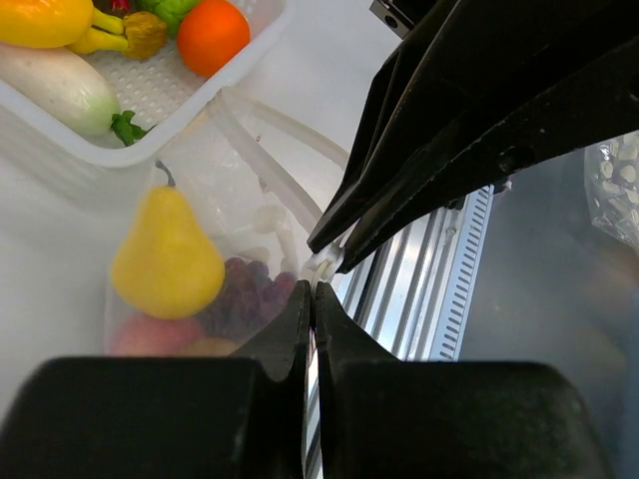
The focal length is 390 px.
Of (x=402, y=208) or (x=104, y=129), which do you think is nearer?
(x=402, y=208)

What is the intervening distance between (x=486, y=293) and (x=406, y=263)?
4.86 inches

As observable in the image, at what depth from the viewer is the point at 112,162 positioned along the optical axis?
0.911 ft

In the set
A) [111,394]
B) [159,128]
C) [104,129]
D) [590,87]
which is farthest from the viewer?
[104,129]

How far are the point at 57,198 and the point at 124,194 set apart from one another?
0.055m

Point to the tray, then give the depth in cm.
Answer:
(60, 140), 26.9 cm

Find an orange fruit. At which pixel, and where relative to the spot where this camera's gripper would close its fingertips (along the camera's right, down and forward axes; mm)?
[211, 34], offset (-103, -219, 219)

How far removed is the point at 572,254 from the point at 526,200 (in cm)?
11.1

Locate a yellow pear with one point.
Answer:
(165, 254)

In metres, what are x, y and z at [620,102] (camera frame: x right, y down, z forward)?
(0.064, -0.030, 0.083)

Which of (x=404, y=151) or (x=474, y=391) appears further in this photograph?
(x=404, y=151)

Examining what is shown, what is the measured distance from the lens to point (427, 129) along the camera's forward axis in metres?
0.110

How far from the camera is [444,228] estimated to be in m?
0.508

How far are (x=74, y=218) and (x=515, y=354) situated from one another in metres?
0.525

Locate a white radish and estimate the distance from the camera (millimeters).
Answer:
[55,84], 318 millimeters

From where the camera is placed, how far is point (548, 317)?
535 mm

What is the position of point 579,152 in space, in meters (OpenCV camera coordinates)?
(0.441, -0.155, 0.657)

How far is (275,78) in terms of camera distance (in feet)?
1.541

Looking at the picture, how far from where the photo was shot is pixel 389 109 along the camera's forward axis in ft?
0.453

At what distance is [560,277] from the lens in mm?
563

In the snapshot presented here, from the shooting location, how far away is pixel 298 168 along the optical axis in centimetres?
45.0
